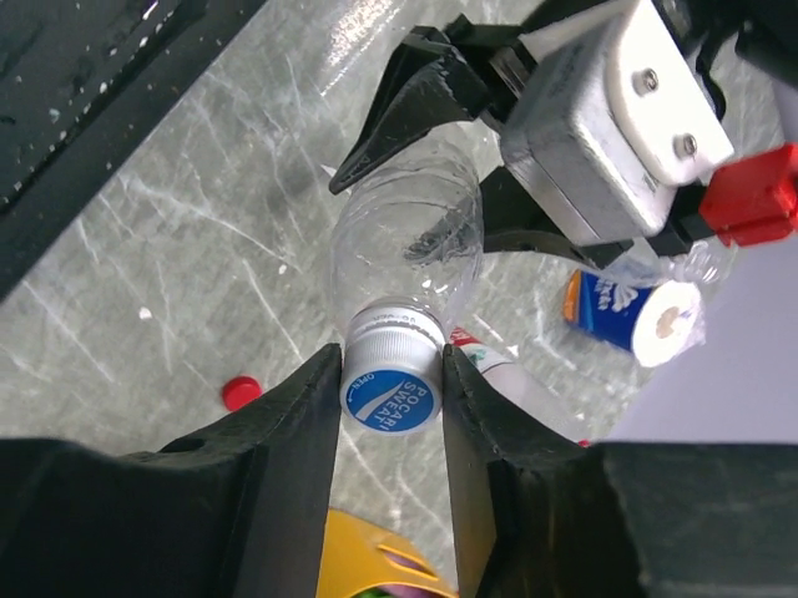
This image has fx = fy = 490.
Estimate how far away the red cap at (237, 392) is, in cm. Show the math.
Physical size ~ 3.1 cm
Opposite edges: (223, 400), (258, 382)
Size in the image = sqrt((258 - 223)**2 + (400 - 382)**2) = 39 px
Distance = focal length * physical size / size in the image = 490 * 3.1 / 39 = 38.9 cm
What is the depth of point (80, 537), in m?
0.039
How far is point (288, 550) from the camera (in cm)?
8.7
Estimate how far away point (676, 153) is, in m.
0.115
